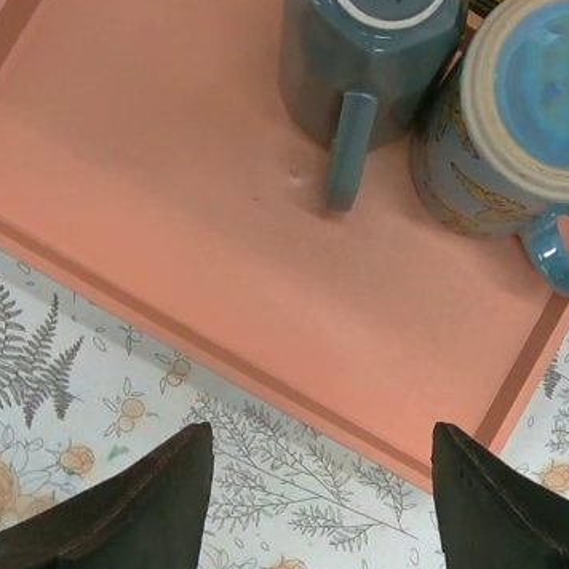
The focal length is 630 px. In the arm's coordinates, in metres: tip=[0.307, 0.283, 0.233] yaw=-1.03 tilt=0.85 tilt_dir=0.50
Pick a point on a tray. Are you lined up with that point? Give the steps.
Tray: at (104, 133)
Going straight down, the gripper lands at: (306, 381)
Error right in the image ≈ -0.109 m
Error up in the image ≈ 0.133 m
Image right, in the arm's axes = (cos(yaw), sin(yaw)) = (cos(-1.03), sin(-1.03)) = (0.515, -0.857)
Image up, in the arm's axes = (-sin(yaw), cos(yaw)) = (0.857, 0.515)
Move = error right * image right + error up * image up = -0.109 * (0.515, -0.857) + 0.133 * (0.857, 0.515) = (0.058, 0.162) m
New position = tip + move = (0.307, 0.283) + (0.058, 0.162) = (0.365, 0.445) m
Length of the move = sqrt(0.058^2 + 0.162^2) = 0.172 m
Lined up (within 0.02 m)? 0.172 >= 0.02, so no
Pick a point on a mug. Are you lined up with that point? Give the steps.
Mug: at (552, 114)
Going straight down, the gripper lands at: (306, 381)
Error right in the image ≈ 0.089 m
Error up in the image ≈ 0.107 m
Image right, in the arm's axes = (cos(yaw), sin(yaw)) = (cos(-1.03), sin(-1.03)) = (0.515, -0.857)
Image up, in the arm's axes = (-sin(yaw), cos(yaw)) = (0.857, 0.515)
Move = error right * image right + error up * image up = 0.089 * (0.515, -0.857) + 0.107 * (0.857, 0.515) = (0.138, -0.021) m
New position = tip + move = (0.307, 0.283) + (0.138, -0.021) = (0.445, 0.262) m
Length of the move = sqrt(0.138^2 + (-0.021)^2) = 0.140 m
Lined up (within 0.02 m)? 0.140 >= 0.02, so no
